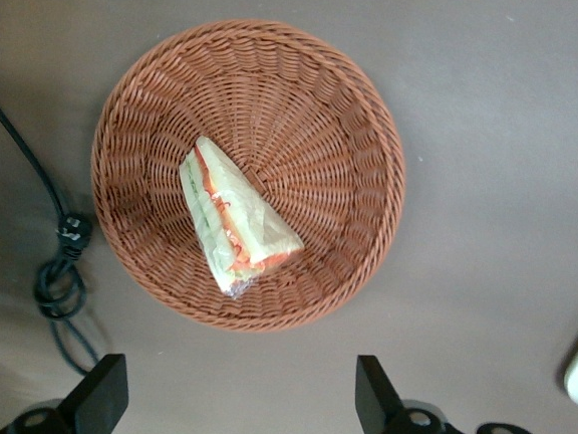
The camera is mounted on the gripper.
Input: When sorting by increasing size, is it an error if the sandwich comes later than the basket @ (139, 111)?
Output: Yes
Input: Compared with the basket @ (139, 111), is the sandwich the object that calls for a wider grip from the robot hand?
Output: No
